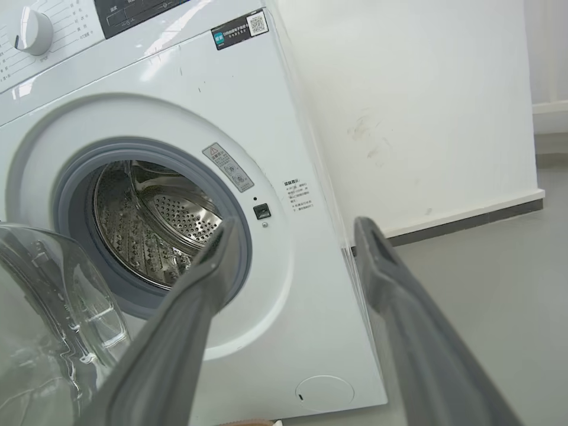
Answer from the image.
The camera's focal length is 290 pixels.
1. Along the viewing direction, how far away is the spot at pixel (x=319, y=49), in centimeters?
86.7cm
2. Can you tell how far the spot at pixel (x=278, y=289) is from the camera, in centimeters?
50.6cm
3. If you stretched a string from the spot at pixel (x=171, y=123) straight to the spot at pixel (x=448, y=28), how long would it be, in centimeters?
84.5cm
